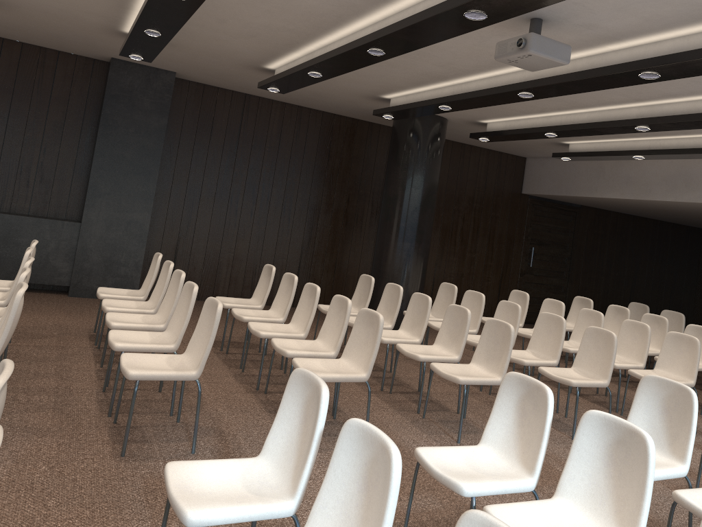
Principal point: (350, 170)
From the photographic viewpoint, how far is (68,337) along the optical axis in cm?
582

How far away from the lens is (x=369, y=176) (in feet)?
33.0

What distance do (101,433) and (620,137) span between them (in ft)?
23.4

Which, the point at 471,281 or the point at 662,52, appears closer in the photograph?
the point at 662,52

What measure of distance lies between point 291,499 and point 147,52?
5.01 m

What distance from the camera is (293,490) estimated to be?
2.34 m

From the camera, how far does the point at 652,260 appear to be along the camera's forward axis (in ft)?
43.0

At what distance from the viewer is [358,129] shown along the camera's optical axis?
32.7ft

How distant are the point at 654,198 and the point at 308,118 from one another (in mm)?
5377

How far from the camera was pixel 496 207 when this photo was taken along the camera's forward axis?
36.8 ft

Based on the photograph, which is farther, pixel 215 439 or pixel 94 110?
pixel 94 110

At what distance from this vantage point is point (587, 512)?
2.57 meters

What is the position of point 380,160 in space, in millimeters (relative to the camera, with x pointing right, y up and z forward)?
(492, 175, 10143)

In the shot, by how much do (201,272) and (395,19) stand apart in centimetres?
561

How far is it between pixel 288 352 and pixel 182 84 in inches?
206

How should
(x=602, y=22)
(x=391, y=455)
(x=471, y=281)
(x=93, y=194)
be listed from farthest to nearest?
(x=471, y=281) → (x=93, y=194) → (x=602, y=22) → (x=391, y=455)

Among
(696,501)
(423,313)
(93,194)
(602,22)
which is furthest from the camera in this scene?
(93,194)

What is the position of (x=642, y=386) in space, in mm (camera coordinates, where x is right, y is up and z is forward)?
(1808, -1341, 3733)

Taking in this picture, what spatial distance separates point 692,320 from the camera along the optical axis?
13.7 metres

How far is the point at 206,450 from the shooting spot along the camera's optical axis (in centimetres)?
376

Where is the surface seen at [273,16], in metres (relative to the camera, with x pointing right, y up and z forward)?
(-0.66, 1.31, 5.13)

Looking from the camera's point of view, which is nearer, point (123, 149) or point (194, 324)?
point (194, 324)

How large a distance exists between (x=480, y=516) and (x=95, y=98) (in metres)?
7.91
